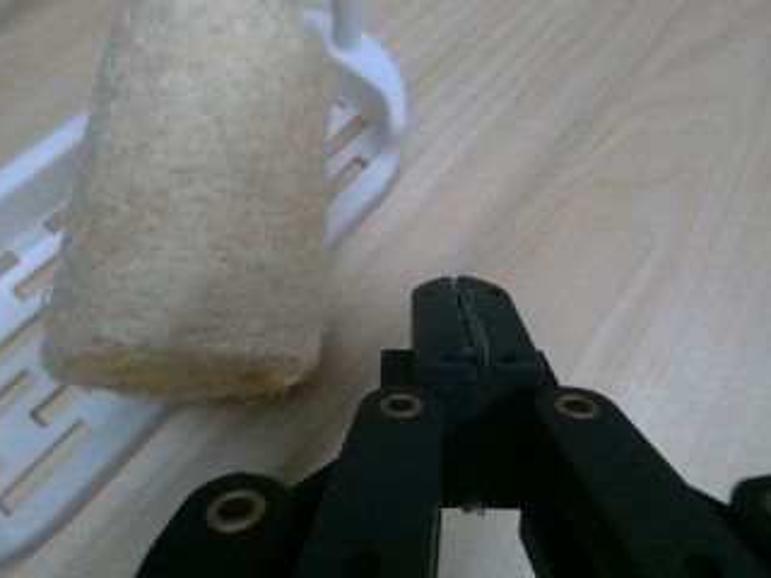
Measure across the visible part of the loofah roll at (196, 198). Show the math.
Physical size ≈ 4.6 cm
Edge pixels: (69, 193), (327, 204)
Apparent size = √((327 - 69)² + (204 - 193)²) = 258 px
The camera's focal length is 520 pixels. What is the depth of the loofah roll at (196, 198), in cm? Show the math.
Distance from the camera = focal length · physical size / apparent size = 520 · 4.6 / 258 = 9.3 cm
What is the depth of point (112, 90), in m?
0.09
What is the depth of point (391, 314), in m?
0.14
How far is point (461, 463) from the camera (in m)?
0.08
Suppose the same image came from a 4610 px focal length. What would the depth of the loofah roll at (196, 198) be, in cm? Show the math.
Distance from the camera = focal length · physical size / apparent size = 4610 · 4.6 / 258 = 82.2 cm
